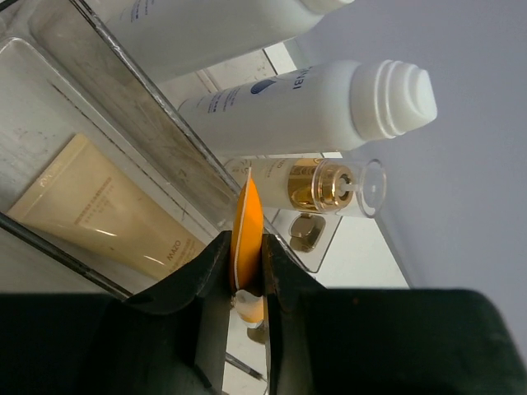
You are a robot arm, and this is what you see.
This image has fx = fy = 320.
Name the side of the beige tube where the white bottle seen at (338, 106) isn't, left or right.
left
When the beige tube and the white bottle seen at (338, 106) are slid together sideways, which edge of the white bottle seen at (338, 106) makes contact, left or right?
left
